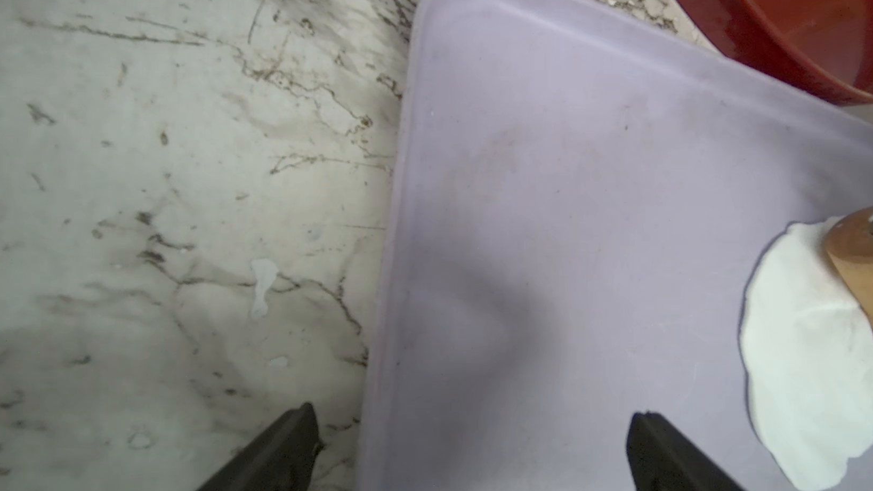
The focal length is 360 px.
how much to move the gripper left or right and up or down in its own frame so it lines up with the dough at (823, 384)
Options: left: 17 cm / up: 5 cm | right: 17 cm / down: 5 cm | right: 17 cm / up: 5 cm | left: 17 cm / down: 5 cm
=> right: 17 cm / down: 5 cm
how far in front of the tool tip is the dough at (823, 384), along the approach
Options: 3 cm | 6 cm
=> 6 cm
